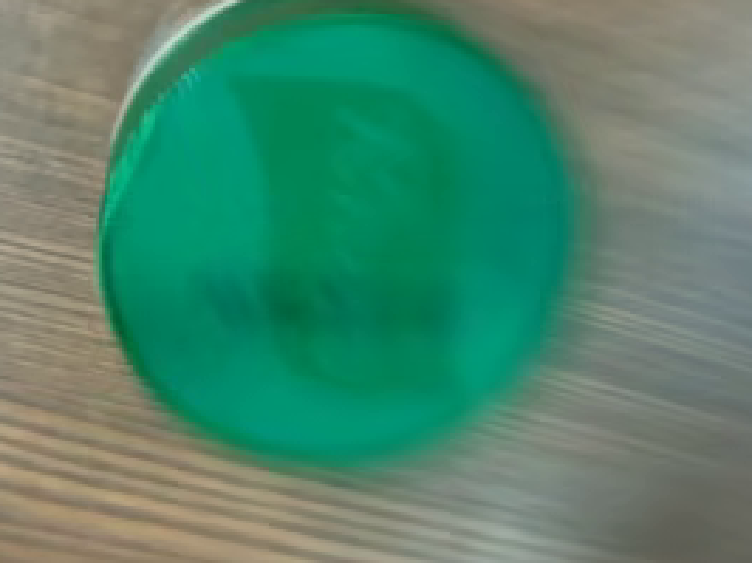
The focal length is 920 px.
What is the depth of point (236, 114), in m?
0.124
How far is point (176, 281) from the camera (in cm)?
13.0
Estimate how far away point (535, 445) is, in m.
0.249
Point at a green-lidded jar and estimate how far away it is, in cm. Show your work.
Pixel: (337, 241)
Edges: (100, 220), (575, 220)
Size in the image = 575 - 100 = 475 px
True size ≈ 6.8 cm
Depth = focal length * true size / size in the image = 920 * 6.8 / 475 = 13.2 cm
